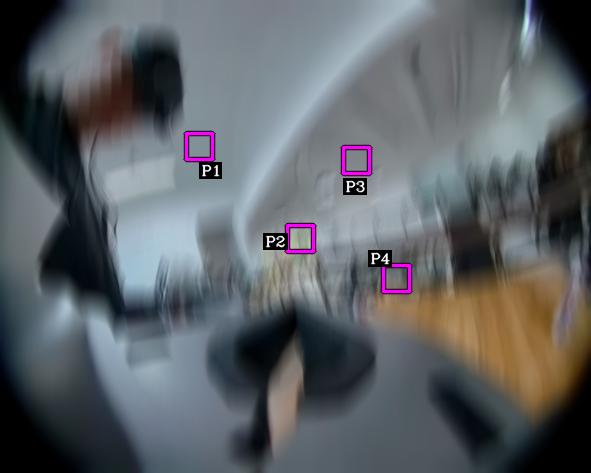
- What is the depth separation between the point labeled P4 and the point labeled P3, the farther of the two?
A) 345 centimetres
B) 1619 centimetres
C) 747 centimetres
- A
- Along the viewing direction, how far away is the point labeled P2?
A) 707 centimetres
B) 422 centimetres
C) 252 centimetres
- A
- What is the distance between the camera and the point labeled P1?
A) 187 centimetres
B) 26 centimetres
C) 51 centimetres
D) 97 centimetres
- A
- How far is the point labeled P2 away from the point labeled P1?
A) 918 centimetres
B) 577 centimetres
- B
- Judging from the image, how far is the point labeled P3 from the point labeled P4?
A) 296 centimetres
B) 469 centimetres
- B
